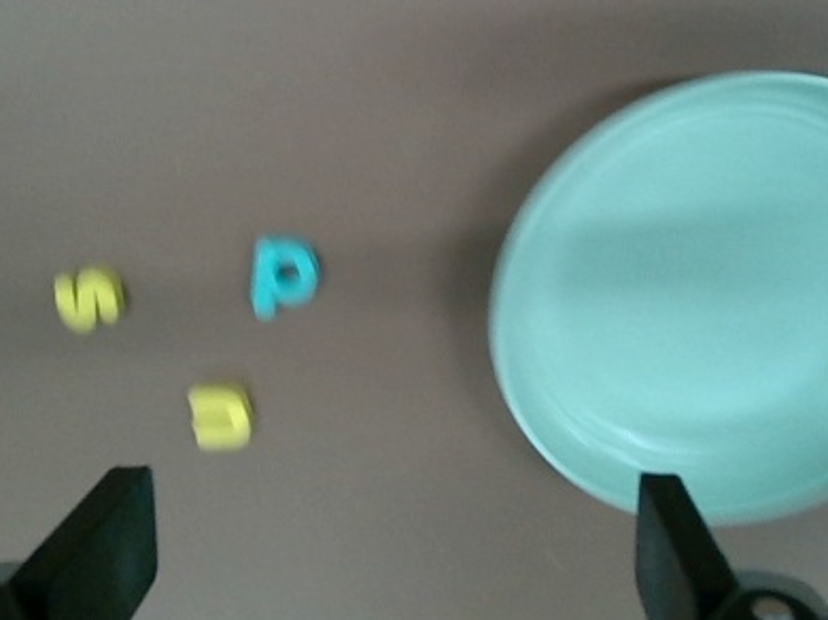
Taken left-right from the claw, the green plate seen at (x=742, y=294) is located 0.133 m right.
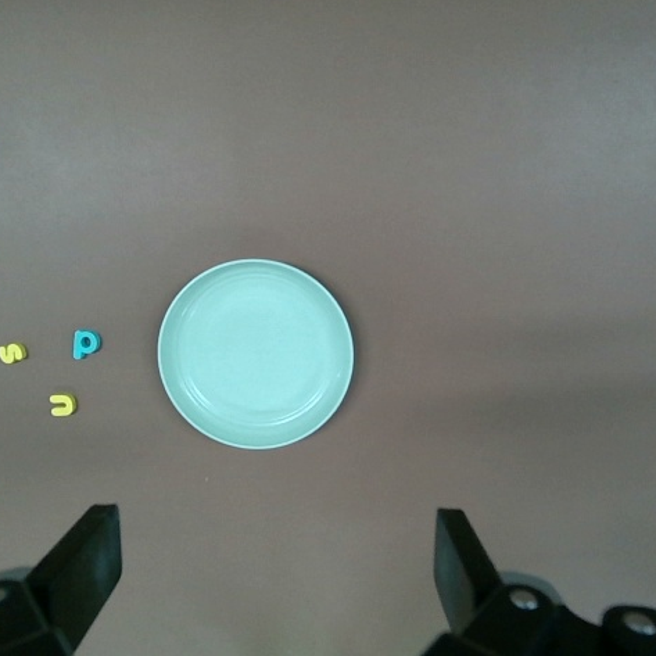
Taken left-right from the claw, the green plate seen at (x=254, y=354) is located 0.052 m left.
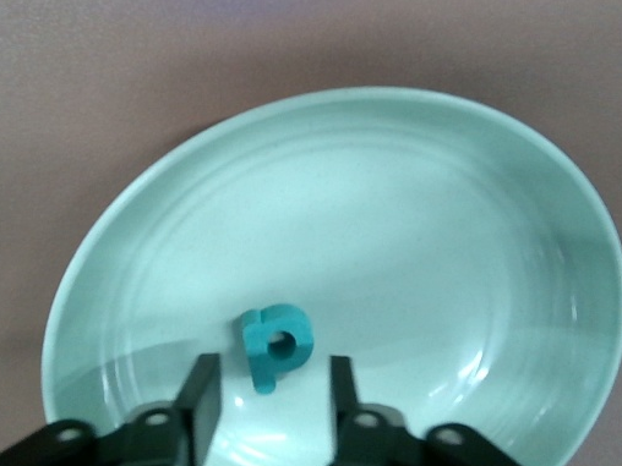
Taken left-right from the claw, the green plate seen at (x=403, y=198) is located 0.043 m right.
